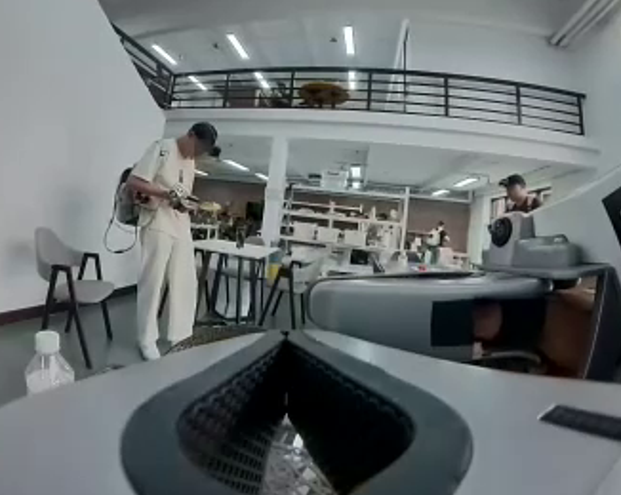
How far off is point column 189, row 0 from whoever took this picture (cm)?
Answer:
Roughly 430.1 cm.
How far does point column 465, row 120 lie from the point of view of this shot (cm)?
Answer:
Around 378.6 cm.
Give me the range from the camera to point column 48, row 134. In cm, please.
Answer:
146.1 cm.
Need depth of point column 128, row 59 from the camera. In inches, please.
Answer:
Around 77.8 in.
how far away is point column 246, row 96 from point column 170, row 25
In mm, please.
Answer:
Approximately 2714 mm.
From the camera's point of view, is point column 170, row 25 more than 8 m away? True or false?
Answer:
false
